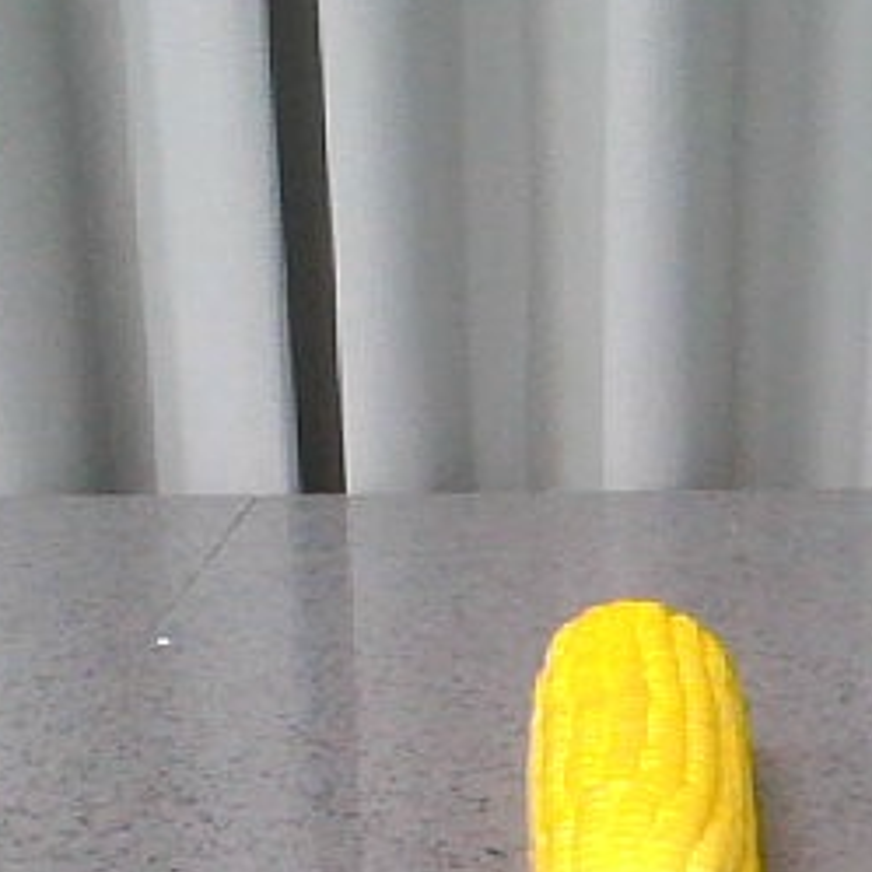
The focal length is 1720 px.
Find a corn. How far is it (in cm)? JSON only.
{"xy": [642, 786], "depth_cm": 33.3}
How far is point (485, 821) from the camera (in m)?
0.425
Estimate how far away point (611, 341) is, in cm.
72.2
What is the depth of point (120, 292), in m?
0.766
